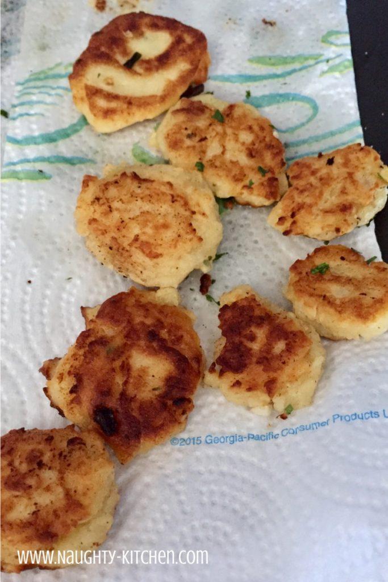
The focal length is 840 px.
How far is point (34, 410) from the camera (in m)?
0.350
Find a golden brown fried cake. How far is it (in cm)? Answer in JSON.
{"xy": [129, 370], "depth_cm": 34.1}
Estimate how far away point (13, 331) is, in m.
0.365
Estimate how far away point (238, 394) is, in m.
0.341
